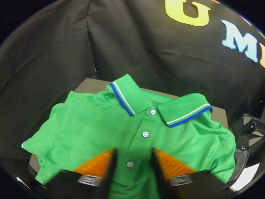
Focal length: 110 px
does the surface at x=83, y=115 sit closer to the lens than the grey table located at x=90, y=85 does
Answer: Yes.
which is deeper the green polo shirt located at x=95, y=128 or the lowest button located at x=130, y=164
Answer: The green polo shirt.
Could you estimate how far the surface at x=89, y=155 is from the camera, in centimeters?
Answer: About 13.6 centimeters.
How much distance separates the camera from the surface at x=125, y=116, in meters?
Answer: About 0.196 meters.
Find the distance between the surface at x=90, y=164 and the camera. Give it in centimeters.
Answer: About 8.8 centimeters.
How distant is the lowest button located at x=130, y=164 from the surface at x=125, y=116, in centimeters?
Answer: About 9.9 centimeters.
